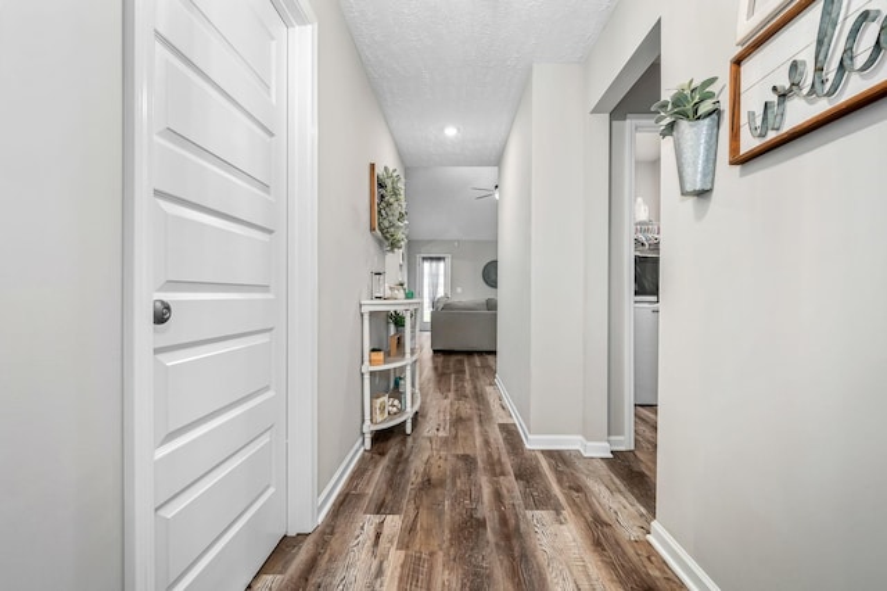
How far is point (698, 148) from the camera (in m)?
1.316
